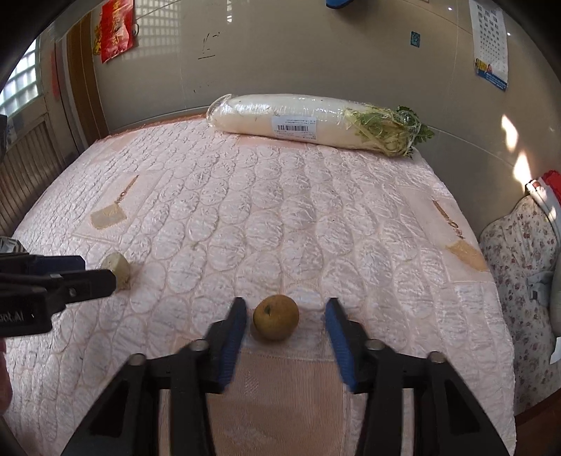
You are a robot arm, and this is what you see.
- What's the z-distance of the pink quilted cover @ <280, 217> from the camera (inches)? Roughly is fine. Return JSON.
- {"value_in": 7}
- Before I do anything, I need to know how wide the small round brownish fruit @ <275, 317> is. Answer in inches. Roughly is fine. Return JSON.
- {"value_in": 1}
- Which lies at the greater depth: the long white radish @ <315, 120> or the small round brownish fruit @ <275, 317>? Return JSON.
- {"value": "long white radish"}
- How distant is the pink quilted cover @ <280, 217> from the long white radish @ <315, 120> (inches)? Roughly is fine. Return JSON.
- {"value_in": 6}
